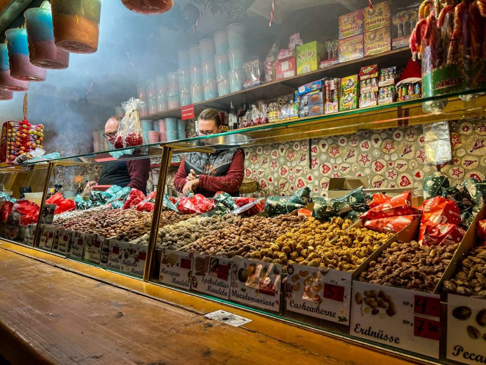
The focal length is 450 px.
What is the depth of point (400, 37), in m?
2.653
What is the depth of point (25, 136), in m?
3.202
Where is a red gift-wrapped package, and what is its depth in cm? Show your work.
Position in the image: (390, 223)
Endpoints: (365, 227), (419, 216)
Span in pixels = √((419 − 365)² + (227 − 216)²) = 55 px
Real span ≈ 16.0 cm
Distance = focal length × real span ÷ span in pixels = 450 × 16.0 ÷ 55 = 130.9 cm
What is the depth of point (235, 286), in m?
1.131
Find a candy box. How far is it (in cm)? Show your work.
Position in the image: (309, 56)
Endpoints: (297, 74), (319, 42)
Span in pixels = √((319 − 297)² + (74 − 42)²) = 39 px
Real span ≈ 26.3 cm
Distance = focal length × real span ÷ span in pixels = 450 × 26.3 ÷ 39 = 303.5 cm
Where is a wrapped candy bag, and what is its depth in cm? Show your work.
Position in the image: (391, 207)
Endpoints: (359, 217), (411, 201)
Span in pixels = √((411 − 359)² + (217 − 201)²) = 54 px
Real span ≈ 16.1 cm
Distance = focal length × real span ÷ span in pixels = 450 × 16.1 ÷ 54 = 134.2 cm
